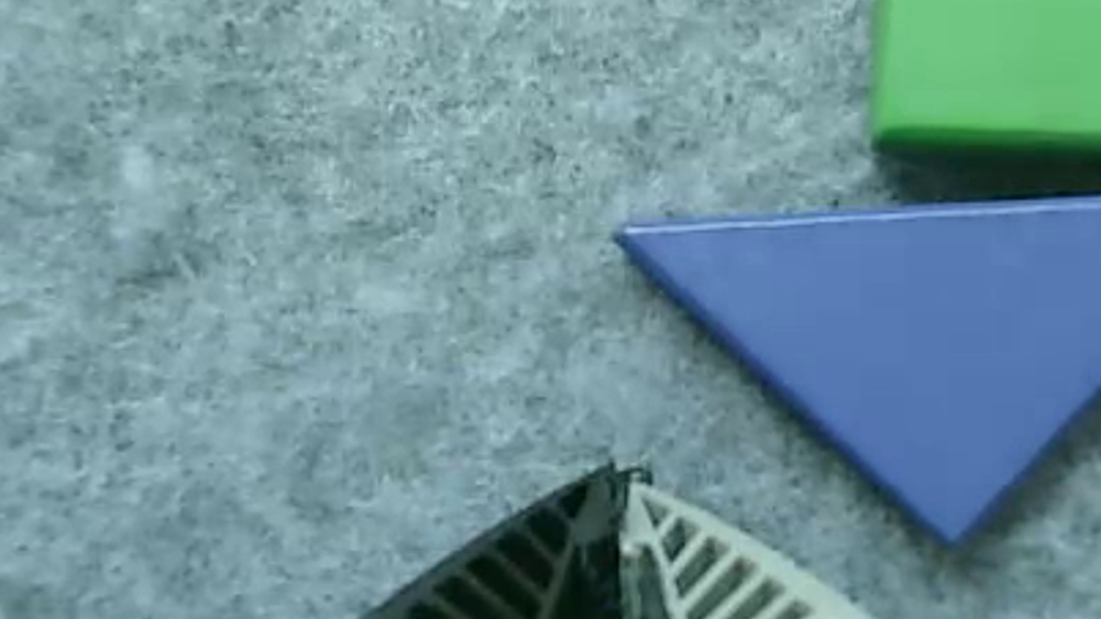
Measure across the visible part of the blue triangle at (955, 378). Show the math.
True size: about 3.1 cm
Endpoints: (945, 205), (965, 536)
Size in pixels = sqrt((965 - 945)^2 + (536 - 205)^2) = 332 px
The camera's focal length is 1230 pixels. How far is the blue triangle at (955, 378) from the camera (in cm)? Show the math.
Distance from the camera = focal length * true size / size in pixels = 1230 * 3.1 / 332 = 11.5 cm
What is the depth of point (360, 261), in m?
0.13
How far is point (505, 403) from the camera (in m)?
0.13
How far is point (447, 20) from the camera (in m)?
0.13
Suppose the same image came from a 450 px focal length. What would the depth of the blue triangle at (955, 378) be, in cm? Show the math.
Distance from the camera = focal length * true size / size in pixels = 450 * 3.1 / 332 = 4.2 cm
